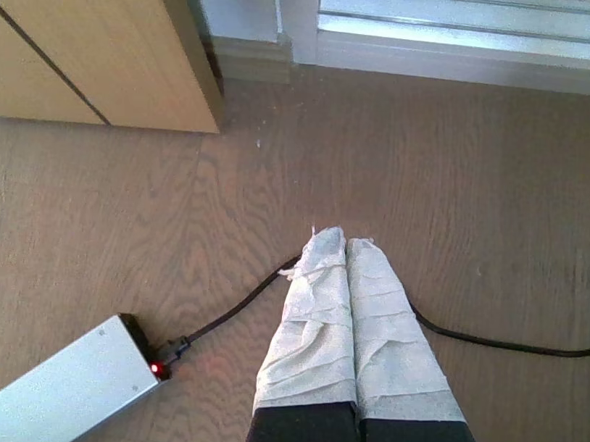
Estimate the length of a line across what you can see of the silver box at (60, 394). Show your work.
Actual size ≈ 10.2 cm
Endpoints: (41, 364), (85, 432)
Size in pixels = √((85 - 41)² + (432 - 364)²) = 81 px
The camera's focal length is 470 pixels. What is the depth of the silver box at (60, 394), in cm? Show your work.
Distance from the camera = focal length × actual size / size in pixels = 470 × 10.2 / 81 = 59.2 cm
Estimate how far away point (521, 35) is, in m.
0.626
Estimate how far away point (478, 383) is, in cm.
62.0
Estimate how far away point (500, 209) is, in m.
0.659
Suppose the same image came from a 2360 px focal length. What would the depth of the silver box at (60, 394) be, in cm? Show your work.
Distance from the camera = focal length × actual size / size in pixels = 2360 × 10.2 / 81 = 297.2 cm
